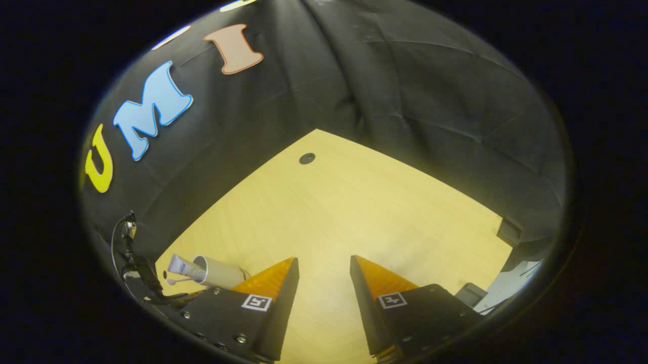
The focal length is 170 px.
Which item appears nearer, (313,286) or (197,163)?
(313,286)

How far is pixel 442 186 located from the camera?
279mm

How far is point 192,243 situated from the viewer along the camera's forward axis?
38.2 cm

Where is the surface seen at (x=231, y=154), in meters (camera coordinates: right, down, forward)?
(-0.339, -0.123, 0.543)

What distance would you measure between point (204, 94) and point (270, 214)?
49.1cm

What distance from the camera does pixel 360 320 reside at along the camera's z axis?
0.532 feet

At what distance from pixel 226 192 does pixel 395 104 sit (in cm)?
75.6

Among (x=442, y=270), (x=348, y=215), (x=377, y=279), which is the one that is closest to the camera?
(x=377, y=279)

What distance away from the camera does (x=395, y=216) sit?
279mm

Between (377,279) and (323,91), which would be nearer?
(377,279)

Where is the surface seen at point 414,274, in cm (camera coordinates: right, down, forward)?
(14.5, 15.8, 19.4)

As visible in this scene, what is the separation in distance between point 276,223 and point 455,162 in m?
0.598

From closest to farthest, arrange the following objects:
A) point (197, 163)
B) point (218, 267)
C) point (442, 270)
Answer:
point (442, 270) < point (218, 267) < point (197, 163)

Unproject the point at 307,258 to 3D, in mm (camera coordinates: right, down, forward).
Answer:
(-30, 158, 275)

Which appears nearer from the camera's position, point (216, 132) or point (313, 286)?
point (313, 286)

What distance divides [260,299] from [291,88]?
690 millimetres

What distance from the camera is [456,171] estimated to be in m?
0.454

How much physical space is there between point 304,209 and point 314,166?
16.1 cm

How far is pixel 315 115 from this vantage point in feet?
2.166

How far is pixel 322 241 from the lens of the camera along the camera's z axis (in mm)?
294

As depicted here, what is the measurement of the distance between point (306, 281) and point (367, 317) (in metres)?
0.213

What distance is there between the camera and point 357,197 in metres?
0.344

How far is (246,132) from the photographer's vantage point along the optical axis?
0.542m
